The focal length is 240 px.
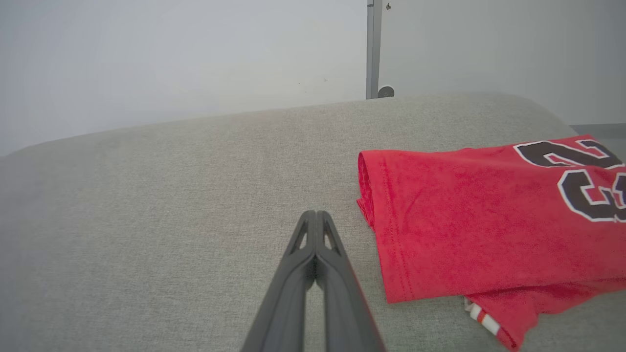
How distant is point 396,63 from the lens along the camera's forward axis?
63.1 cm

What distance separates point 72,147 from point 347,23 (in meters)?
0.601

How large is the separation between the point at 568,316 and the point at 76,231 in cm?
45.7

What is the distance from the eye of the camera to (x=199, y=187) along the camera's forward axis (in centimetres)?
28.0

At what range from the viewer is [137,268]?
22.0 cm

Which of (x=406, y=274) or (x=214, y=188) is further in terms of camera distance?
(x=214, y=188)

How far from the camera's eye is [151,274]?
214 millimetres

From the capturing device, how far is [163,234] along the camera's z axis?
240mm

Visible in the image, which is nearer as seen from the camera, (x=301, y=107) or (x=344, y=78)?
(x=301, y=107)

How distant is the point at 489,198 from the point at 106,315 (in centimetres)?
33.2

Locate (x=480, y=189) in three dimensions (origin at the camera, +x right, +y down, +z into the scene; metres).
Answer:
(0.137, 0.010, 0.194)

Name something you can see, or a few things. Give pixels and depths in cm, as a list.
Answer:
- garment (479, 220): 18.4 cm

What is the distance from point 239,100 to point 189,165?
382mm

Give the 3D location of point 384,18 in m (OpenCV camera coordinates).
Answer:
(0.170, -0.375, 0.558)

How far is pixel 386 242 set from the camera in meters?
0.191

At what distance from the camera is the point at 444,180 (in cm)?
20.2

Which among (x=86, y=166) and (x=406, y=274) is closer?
(x=406, y=274)

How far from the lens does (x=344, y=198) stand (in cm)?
24.2
